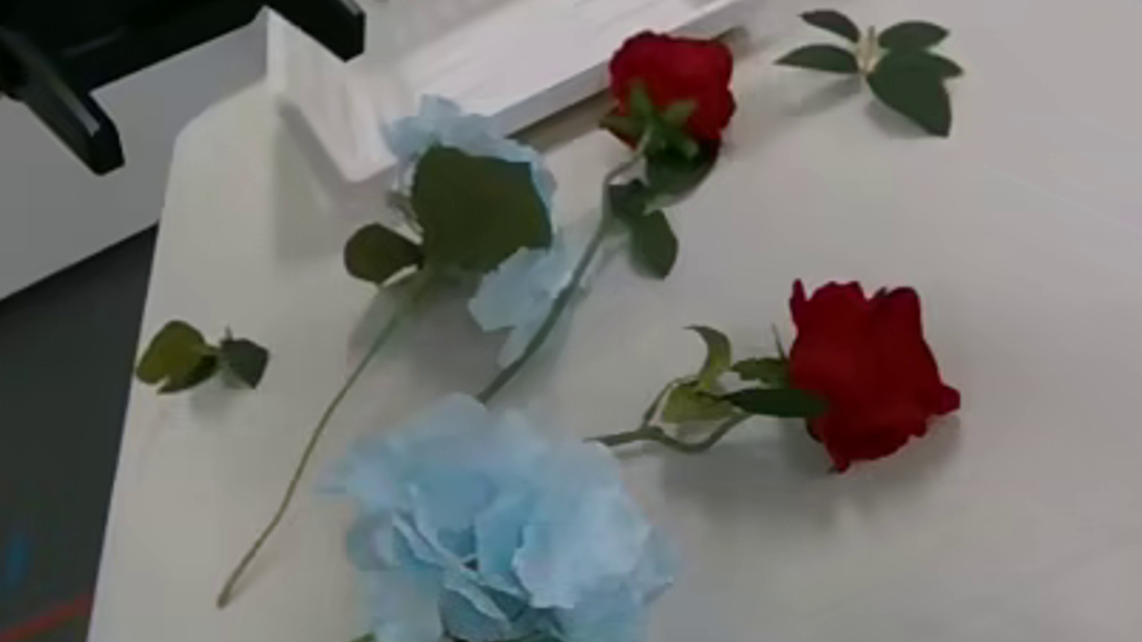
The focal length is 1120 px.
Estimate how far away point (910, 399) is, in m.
0.47
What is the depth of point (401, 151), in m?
0.64
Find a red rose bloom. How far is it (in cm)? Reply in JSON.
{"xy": [873, 376], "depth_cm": 47.1}
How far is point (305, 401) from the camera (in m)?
0.71
